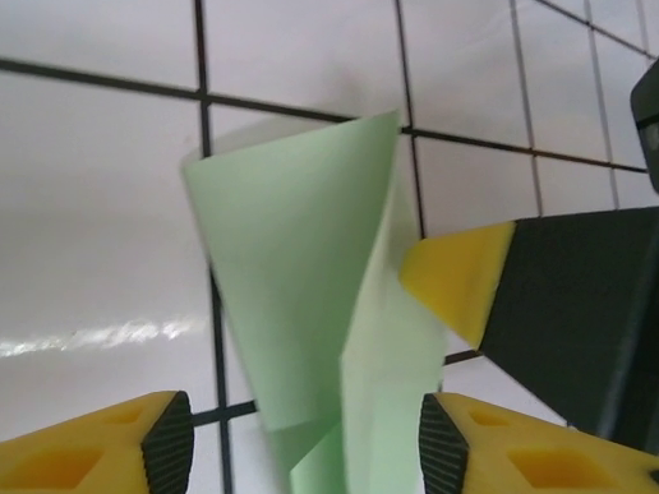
Question: How big is the depth gap between the plane @ x=308, y=294 and point x=148, y=15? A rough figure will do. Answer in a sentence.
Answer: The plane @ x=308, y=294 is more remote from the camera than point x=148, y=15 by 28 millimeters.

Question: Is point x=7, y=326 at less than 56 millimeters from the camera? Return a boolean.
Answer: false

Question: Kindly provide the distance between point x=300, y=9 and the plane @ x=308, y=294. A rough figure will do. Tell me briefly.
Answer: From point x=300, y=9 to the plane @ x=308, y=294 it is 109 millimeters.

Question: Is point x=300, y=9 less than 100 millimeters out from the lens? Return a boolean.
Answer: false

Question: Between point x=626, y=195 and point x=147, y=389, which is at greater depth? Answer in a sentence.
Answer: Between point x=626, y=195 and point x=147, y=389, the object deeper in the scene is point x=626, y=195.

Question: Could you work out the distance between point x=626, y=195 and point x=147, y=389? A rough figure will do. Tell me briefly.
Answer: As the crow flies, point x=626, y=195 to point x=147, y=389 is 350 millimeters.

